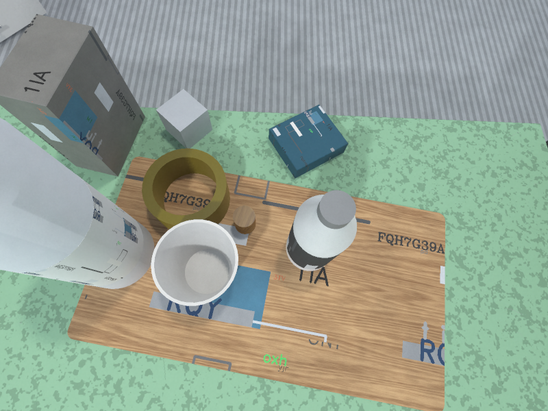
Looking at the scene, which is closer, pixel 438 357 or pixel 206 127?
pixel 438 357

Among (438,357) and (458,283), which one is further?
(458,283)

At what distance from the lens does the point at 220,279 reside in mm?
388

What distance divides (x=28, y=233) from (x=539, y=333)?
1.753 feet

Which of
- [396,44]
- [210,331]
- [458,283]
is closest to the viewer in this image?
[210,331]

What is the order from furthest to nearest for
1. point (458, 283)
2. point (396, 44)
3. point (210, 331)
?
point (396, 44) > point (458, 283) > point (210, 331)

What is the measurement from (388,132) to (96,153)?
39.8cm

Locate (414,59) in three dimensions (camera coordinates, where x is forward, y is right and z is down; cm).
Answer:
(136.4, 61.0, -63.0)

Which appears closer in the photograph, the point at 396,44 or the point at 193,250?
the point at 193,250

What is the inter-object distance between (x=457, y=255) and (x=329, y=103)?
3.223 ft

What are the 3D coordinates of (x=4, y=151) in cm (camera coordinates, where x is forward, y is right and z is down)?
(17.4, -14.9, -3.0)

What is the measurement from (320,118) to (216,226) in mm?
224

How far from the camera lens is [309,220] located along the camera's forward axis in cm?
28.2

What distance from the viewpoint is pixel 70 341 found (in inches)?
14.32

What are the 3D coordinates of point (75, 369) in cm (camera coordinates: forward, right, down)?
(35.4, -22.3, 18.5)

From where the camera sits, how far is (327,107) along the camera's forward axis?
4.152 feet

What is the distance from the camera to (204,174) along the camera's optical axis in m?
0.434

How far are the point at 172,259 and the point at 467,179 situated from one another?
416 mm

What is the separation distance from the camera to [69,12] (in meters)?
1.374

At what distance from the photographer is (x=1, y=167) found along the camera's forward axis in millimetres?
170

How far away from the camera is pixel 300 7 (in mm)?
1439

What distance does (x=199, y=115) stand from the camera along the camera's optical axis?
1.362ft

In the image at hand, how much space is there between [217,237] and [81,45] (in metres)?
0.236
